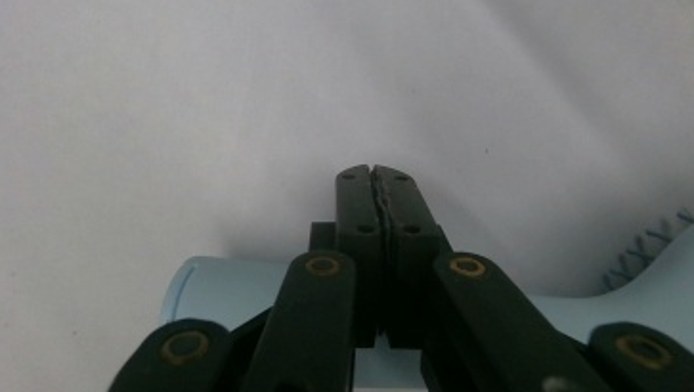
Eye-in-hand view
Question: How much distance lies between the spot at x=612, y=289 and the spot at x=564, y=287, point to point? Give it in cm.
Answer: 1.2 centimeters

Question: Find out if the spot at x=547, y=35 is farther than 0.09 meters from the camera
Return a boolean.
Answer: True

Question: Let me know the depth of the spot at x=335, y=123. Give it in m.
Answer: 0.123 meters

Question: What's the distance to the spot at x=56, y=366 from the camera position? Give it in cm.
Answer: 12.3 centimeters

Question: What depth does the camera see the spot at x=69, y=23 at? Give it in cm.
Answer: 12.8 centimeters

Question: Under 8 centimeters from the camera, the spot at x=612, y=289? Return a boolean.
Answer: False

